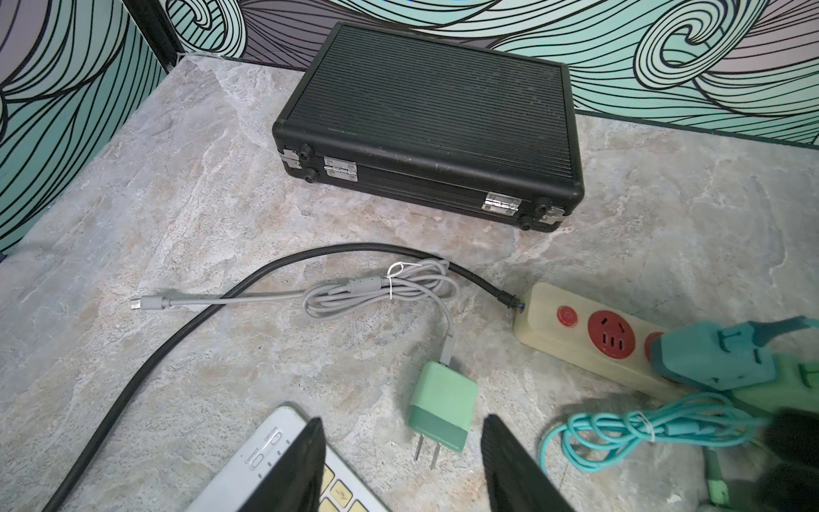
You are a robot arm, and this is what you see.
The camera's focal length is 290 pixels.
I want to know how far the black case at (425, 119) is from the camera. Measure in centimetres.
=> 29.0 cm.
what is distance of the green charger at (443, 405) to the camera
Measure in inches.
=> 8.0 in.
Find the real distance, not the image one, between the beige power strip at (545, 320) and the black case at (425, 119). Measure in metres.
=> 0.210 m.
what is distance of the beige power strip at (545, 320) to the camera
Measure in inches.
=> 9.3 in.
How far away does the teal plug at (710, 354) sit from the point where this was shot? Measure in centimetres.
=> 18.2 cm.
